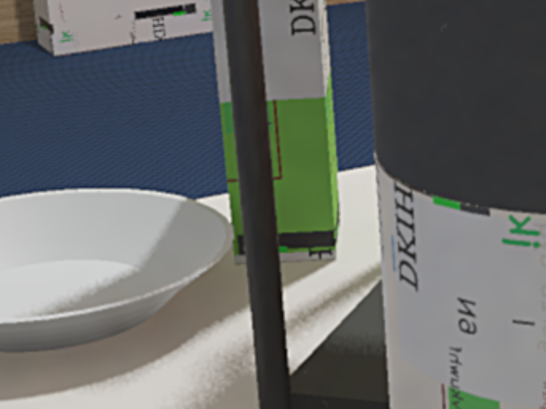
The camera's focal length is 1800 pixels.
> Which is closer to the camera if you compare the surface at (484, 107) and the surface at (300, 11)?
The surface at (484, 107).
> depth of the surface at (393, 266)
32.3 centimeters.
> Compute the norm of the vector from the surface at (393, 266) to the surface at (252, 21).
23.2 centimeters.
> Please estimate how far the surface at (397, 74) lies from the surface at (470, 338).
4.7 centimeters.
> How far away from the viewer does the surface at (177, 365) sit?
63.5 centimeters.
> I'm trying to tell which is farther from the camera, the surface at (470, 338) or the surface at (252, 21).
The surface at (252, 21).
> Find the depth of the surface at (397, 74).
30.5 centimeters.
